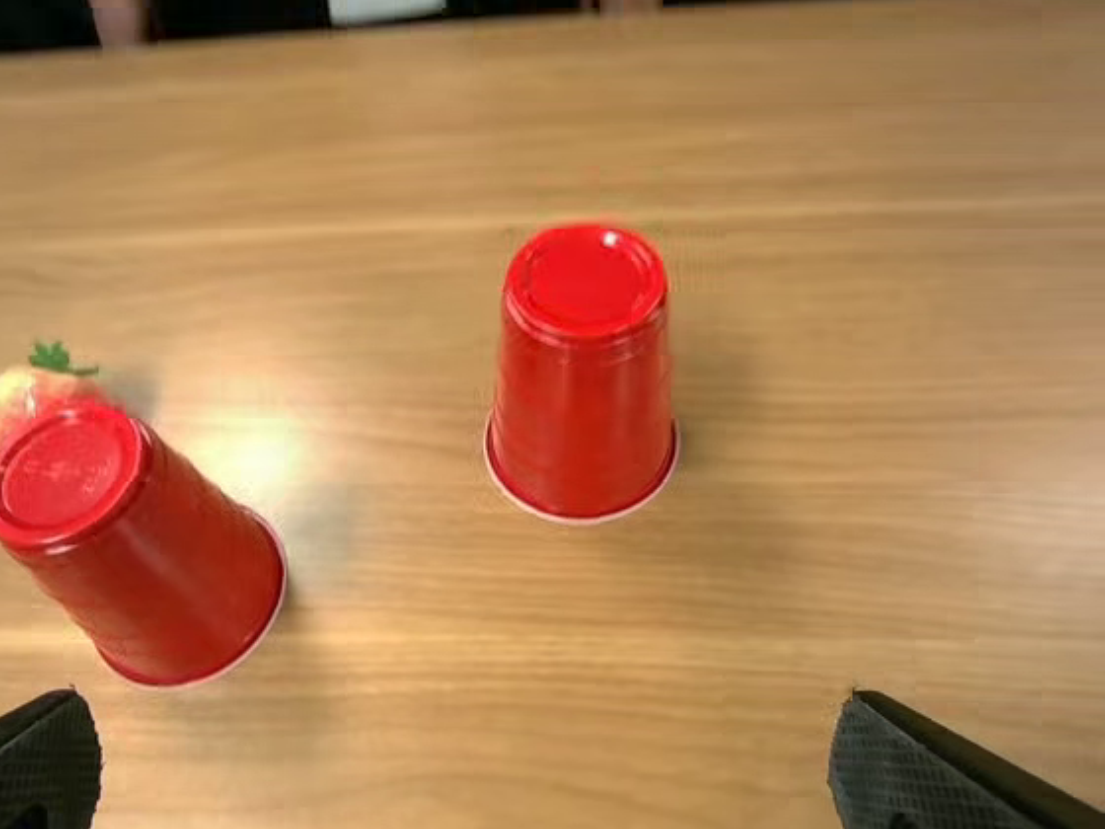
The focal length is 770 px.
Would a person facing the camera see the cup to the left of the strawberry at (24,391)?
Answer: Yes.
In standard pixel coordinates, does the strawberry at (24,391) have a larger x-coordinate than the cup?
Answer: No.
